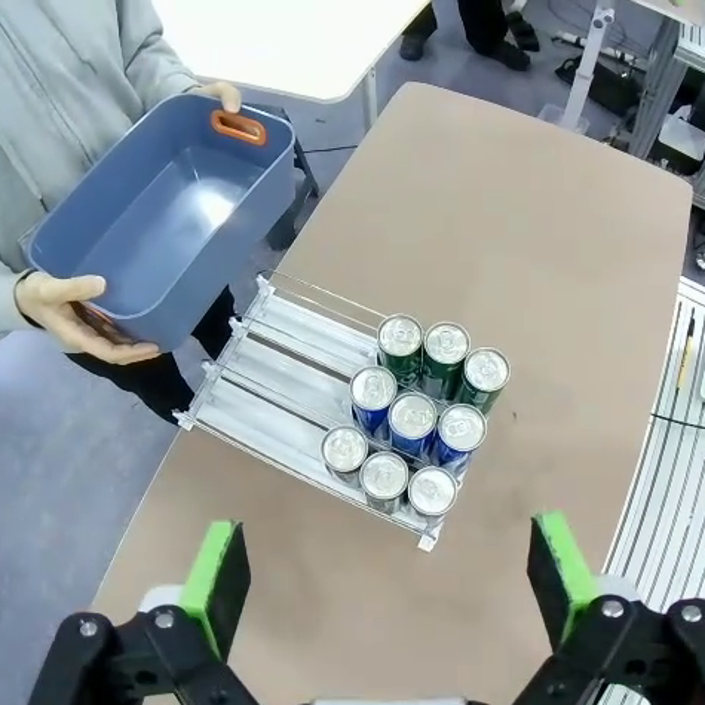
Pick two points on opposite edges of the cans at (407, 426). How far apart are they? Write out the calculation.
Real size ≈ 4.7 cm
Edge pixels: (389, 426), (434, 426)
Size in the image = 434 − 389 = 45 px
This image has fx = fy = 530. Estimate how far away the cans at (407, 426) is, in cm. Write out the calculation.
Depth = focal length × real size / size in the image = 530 × 4.7 / 45 = 55.4 cm
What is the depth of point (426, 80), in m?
2.207
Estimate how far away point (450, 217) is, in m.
0.825
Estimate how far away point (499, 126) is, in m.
0.907
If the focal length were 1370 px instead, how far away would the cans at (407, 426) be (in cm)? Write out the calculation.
Depth = focal length × real size / size in the image = 1370 × 4.7 / 45 = 143.1 cm
